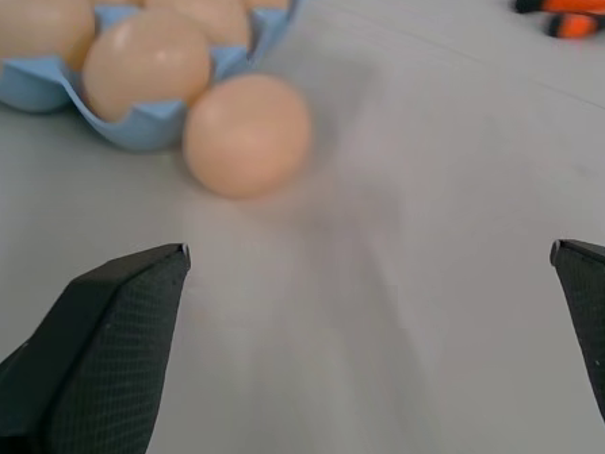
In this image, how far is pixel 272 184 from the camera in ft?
0.70

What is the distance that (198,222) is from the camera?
0.669 feet

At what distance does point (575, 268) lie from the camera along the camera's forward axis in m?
0.09

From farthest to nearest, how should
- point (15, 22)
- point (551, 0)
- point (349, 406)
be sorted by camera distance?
1. point (551, 0)
2. point (15, 22)
3. point (349, 406)

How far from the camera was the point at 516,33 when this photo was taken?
379 mm

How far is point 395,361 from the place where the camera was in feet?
0.53

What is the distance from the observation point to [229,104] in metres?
0.20

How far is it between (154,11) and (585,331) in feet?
0.63

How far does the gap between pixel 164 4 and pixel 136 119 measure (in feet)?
0.19

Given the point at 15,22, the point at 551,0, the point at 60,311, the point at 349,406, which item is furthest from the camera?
the point at 551,0

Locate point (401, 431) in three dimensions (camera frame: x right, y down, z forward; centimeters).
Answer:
(2.7, 5.7, 14.6)

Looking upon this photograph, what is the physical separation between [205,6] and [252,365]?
0.503ft

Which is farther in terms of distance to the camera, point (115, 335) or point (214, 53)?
point (214, 53)

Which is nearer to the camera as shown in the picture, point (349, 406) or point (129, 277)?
point (129, 277)

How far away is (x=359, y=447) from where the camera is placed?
14.2 centimetres

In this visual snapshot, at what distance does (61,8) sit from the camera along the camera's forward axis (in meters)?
0.22

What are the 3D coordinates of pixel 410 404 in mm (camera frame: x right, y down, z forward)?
(31, 51, 152)

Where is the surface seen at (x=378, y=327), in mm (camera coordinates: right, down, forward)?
(25, 33, 172)

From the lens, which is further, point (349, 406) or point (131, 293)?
point (349, 406)

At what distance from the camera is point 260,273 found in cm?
18.7

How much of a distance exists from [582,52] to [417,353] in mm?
307

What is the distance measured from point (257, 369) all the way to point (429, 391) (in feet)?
0.17
